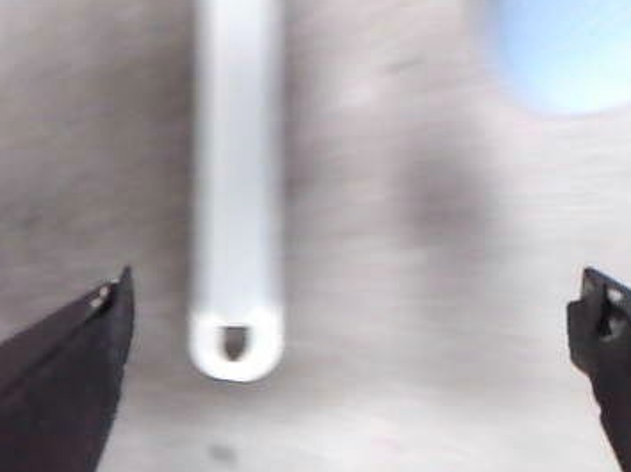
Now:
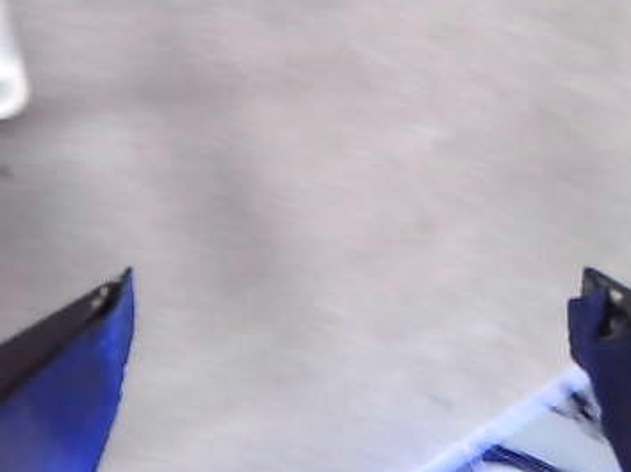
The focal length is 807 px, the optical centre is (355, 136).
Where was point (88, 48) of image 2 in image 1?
[361, 296]
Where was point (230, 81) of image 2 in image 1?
[525, 368]
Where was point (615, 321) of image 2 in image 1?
on the gripper
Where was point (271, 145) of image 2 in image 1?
[561, 471]
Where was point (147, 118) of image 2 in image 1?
[412, 405]
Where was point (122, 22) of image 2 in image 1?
[408, 264]
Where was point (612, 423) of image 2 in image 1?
on the gripper
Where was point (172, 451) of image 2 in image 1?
on the gripper
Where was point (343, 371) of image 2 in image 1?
out of view
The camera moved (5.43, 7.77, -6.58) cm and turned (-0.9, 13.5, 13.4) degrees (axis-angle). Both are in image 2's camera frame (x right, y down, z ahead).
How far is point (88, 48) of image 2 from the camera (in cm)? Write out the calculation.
In image 1: (361, 296)
Lens distortion: small
With the camera's turn undone = (361, 296) rotated by (0.9, -13.5, -13.4) degrees = (206, 303)
Parallax in y = 303 − 48 = 255 px
Pixels from centre = 303 − 136 = 167 px
Depth = (focal length × move down − pixels from centre × move ahead) / parallax = (807 × 7.77 − 167 × (-6.58)) / 255 = (6270.39 − (-1098.86)) / 255 = 7369.25 / 255 = 28.9 cm
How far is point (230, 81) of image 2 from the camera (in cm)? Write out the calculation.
In image 1: (525, 368)
Lens distortion: small
With the camera's turn undone = (525, 368) rotated by (0.9, -13.5, -13.4) degrees = (380, 326)
Parallax in y = 326 − 81 = 245 px
Pixels from centre = 326 − 136 = 190 px
Depth = (focal length × move down − pixels from centre × move ahead) / parallax = (807 × 7.77 − 190 × (-6.58)) / 245 = (6270.39 − (-1250.2)) / 245 = 7520.59 / 245 = 30.7 cm
